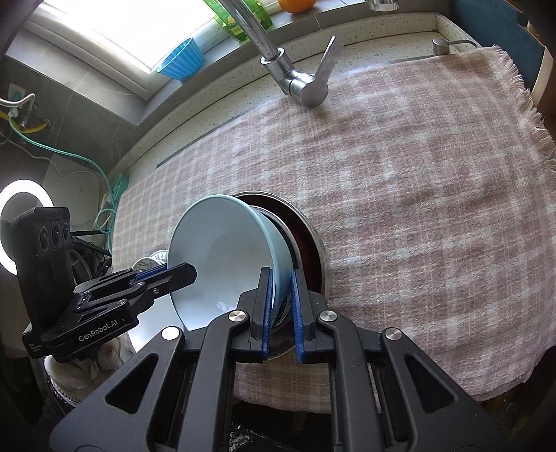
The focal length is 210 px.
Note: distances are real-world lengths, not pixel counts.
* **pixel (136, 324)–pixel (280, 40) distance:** 0.477 m
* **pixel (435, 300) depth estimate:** 0.150 m
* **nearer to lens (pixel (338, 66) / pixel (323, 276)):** pixel (323, 276)
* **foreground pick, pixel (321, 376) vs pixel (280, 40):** pixel (321, 376)
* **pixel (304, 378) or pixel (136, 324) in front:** pixel (136, 324)
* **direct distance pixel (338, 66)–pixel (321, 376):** 0.461 m
